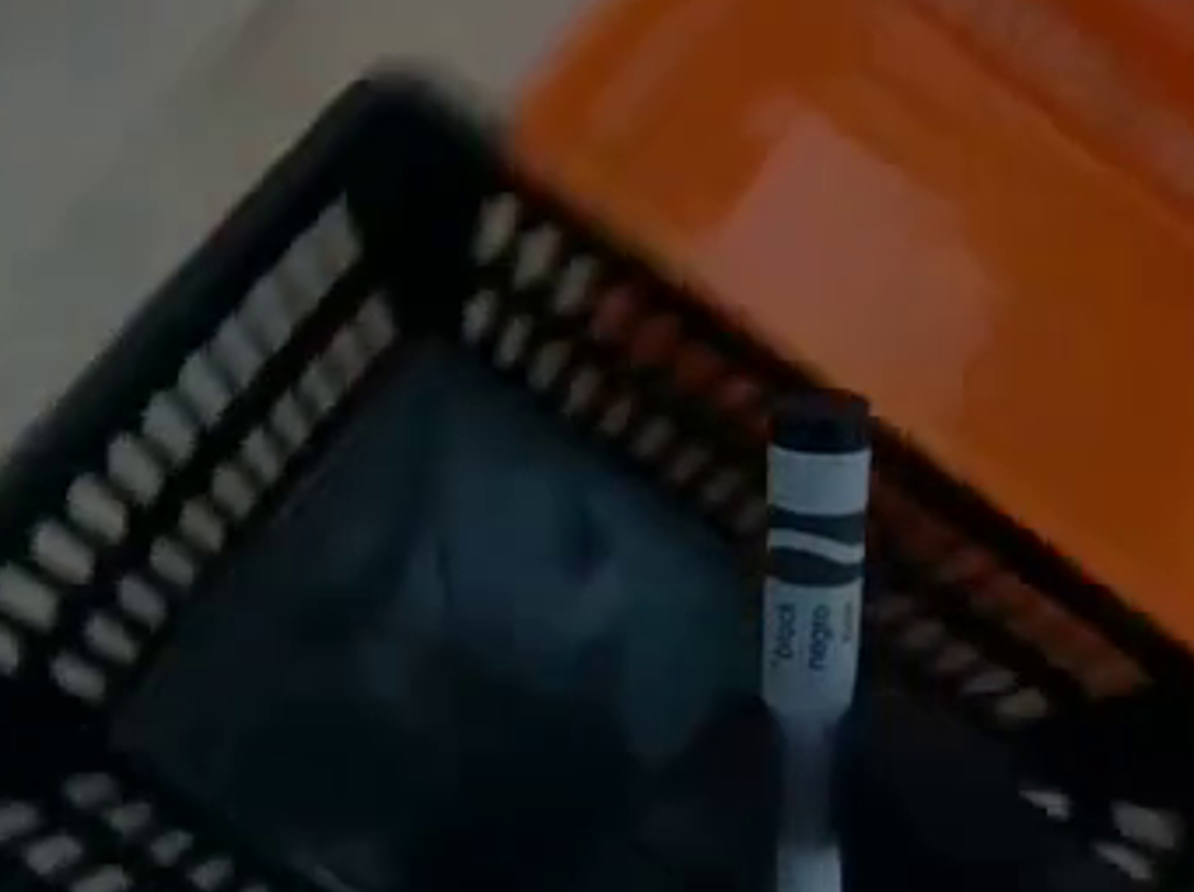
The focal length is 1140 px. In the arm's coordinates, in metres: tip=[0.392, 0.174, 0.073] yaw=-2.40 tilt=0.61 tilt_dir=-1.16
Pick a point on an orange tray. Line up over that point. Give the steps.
Orange tray: at (1090, 173)
Going straight down, the gripper lands at: (649, 760)
Error right in the picture ≈ 0.085 m
Error up in the picture ≈ 0.115 m
Picture right, in the arm's axes = (cos(yaw), sin(yaw)) = (cos(-2.40), sin(-2.40)) = (-0.737, -0.675)
Picture up, in the arm's axes = (-sin(yaw), cos(yaw)) = (0.675, -0.737)
Move = error right * picture right + error up * picture up = 0.085 * (-0.737, -0.675) + 0.115 * (0.675, -0.737) = (0.015, -0.142) m
Target = tip + move = (0.392, 0.174) + (0.015, -0.142) = (0.407, 0.032) m
Length of the move = sqrt(0.015^2 + (-0.142)^2) = 0.143 m
Lined up to begin with (within 0.02 m)? 0.143 >= 0.02, so no
